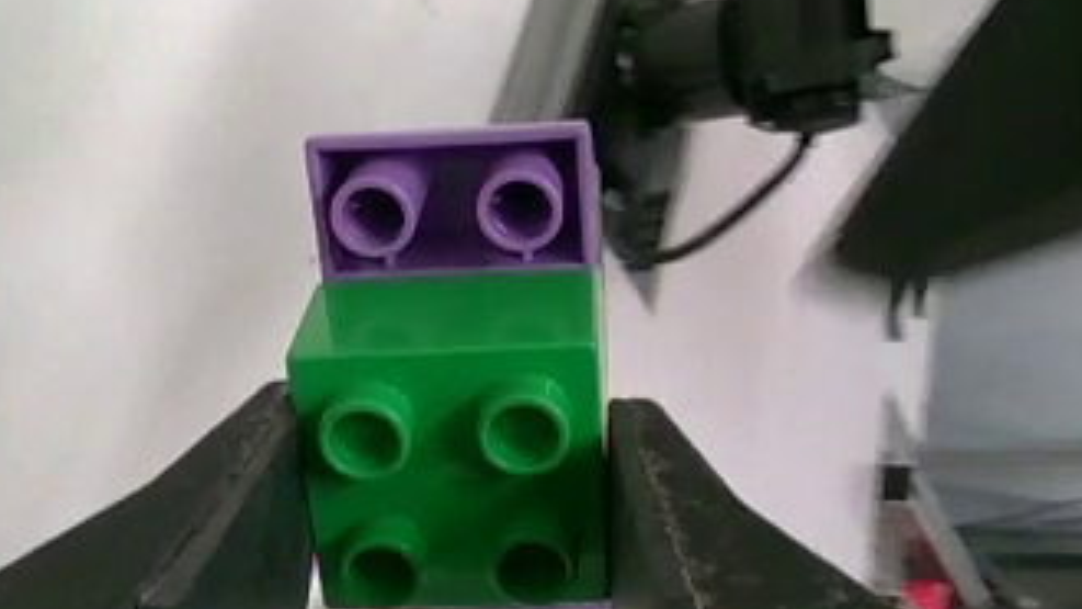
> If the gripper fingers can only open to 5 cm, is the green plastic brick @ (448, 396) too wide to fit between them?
No.
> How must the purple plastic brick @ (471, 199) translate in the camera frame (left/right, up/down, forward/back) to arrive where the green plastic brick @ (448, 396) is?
Left by 0 cm, then down by 2 cm, then back by 1 cm.
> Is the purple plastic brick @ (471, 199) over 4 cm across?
No.
